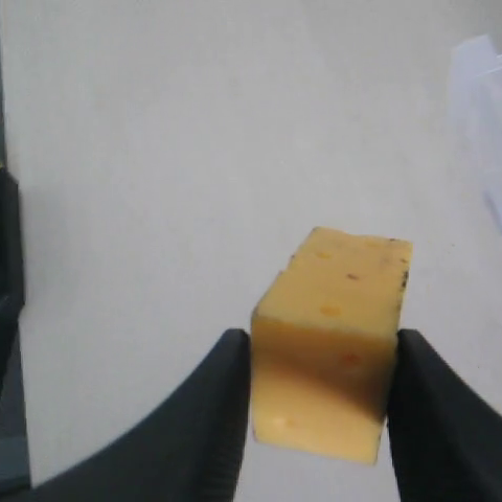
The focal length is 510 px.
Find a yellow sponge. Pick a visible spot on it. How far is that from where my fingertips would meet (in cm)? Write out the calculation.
Where the fingertips would meet: at (323, 365), depth ≈ 12.0 cm
Yellow sponge: at (336, 299), depth ≈ 11.9 cm
Ahead = object depth - fingertip depth = 11.9 - 12.0 = -0.1 cm
Right of the fingertips ≈ 0.3 cm
Down from the fingertips ≈ -1.5 cm
Total distance = √(ahead² + right² + down²) = √((-0.1)² + 0.3² + (-1.5)²) = 1.5 cm
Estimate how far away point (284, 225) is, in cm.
43.7
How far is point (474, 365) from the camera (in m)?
0.381
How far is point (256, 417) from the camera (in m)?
0.125
